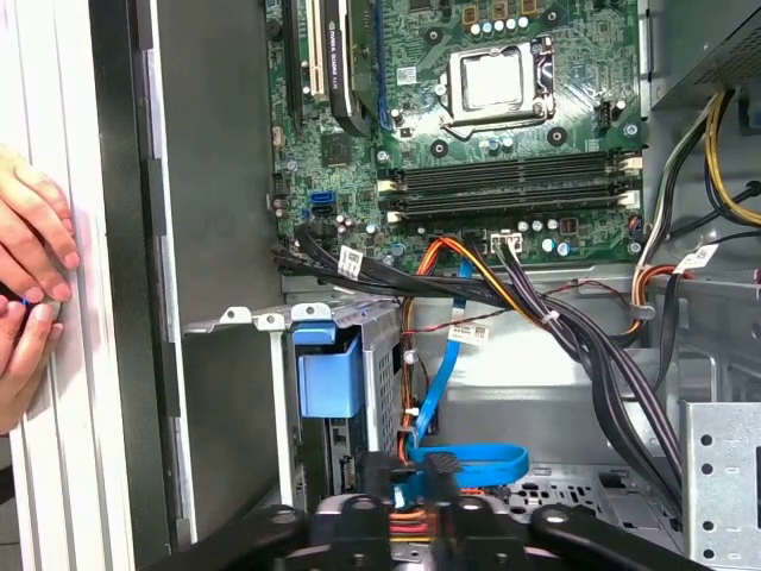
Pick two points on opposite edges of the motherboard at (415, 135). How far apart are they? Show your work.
Actual span ≈ 24.5 cm
Edge pixels: (272, 135), (641, 135)
Span in the image = 641 − 272 = 369 px
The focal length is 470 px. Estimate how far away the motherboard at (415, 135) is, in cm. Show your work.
Depth = focal length × actual span ÷ span in the image = 470 × 24.5 ÷ 369 = 31.2 cm
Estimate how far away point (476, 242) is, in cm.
30.5
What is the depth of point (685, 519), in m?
0.165
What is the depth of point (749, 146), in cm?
28.6
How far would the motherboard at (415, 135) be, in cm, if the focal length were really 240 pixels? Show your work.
Depth = focal length × actual span ÷ span in the image = 240 × 24.5 ÷ 369 = 15.9 cm
